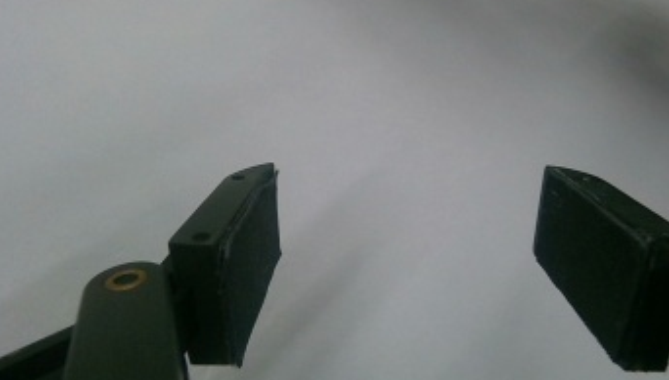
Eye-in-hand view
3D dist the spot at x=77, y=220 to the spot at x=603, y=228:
16 cm
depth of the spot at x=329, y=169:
19 cm
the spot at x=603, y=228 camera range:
8 cm
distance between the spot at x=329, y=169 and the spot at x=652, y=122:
21 cm
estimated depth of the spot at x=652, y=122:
25 cm
